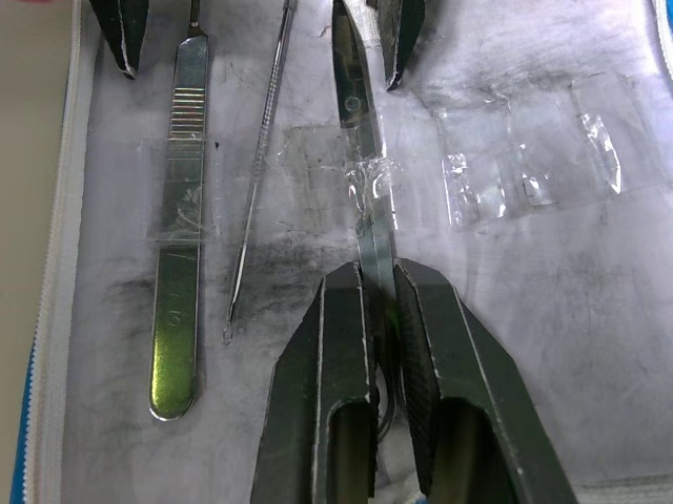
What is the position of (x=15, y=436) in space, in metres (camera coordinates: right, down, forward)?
(-0.070, 0.042, 0.088)

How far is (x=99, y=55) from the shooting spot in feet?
0.373

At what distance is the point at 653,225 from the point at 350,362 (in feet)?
0.305

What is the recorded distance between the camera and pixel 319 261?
0.335ft

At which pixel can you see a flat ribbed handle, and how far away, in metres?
(180,285), 0.097 metres

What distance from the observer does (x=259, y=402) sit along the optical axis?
91 mm

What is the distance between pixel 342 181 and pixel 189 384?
62mm

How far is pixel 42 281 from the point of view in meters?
0.098

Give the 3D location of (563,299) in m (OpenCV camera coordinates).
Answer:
(0.057, 0.014, 0.101)

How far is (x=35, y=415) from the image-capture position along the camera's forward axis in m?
0.082

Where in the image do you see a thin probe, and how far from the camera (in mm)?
(260, 161), 109 mm

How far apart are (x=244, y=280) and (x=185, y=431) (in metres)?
0.035

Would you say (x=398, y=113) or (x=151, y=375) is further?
(x=398, y=113)

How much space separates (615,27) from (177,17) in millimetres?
133

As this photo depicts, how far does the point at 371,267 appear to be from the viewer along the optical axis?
102 mm

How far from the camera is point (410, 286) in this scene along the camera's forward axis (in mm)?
88

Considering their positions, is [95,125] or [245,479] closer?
[245,479]

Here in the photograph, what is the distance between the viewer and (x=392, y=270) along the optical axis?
0.102m
